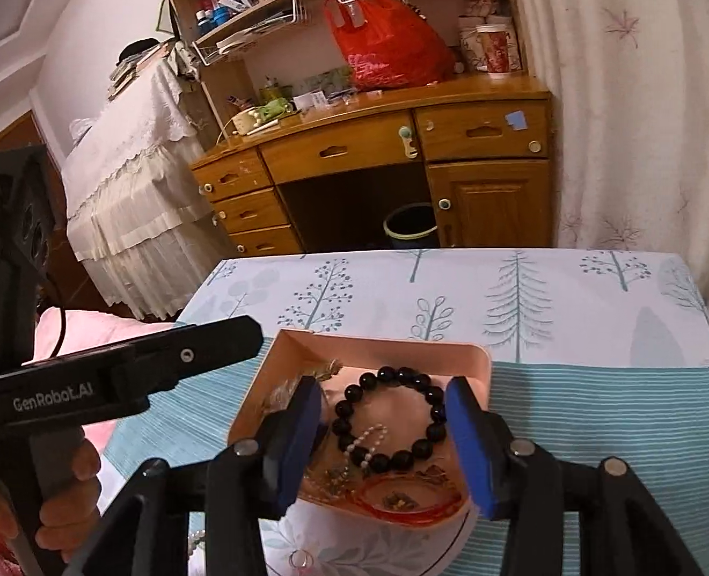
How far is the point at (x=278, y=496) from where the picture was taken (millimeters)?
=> About 65 mm from the camera.
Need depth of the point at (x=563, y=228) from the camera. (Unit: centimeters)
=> The camera is 68.2 cm from the point at (x=563, y=228).
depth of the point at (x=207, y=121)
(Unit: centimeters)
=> Looks like 116.4 cm.
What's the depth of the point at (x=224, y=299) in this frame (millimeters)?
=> I'd estimate 439 mm.
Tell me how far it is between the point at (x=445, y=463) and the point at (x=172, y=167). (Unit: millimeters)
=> Roughly 1351 mm in a straight line.
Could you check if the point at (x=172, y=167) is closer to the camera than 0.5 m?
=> Nope
